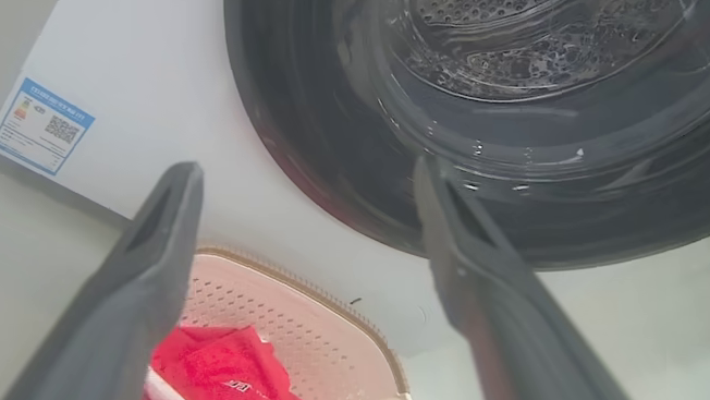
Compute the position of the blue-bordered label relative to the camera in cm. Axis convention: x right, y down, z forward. -25.5, -0.8, 49.0
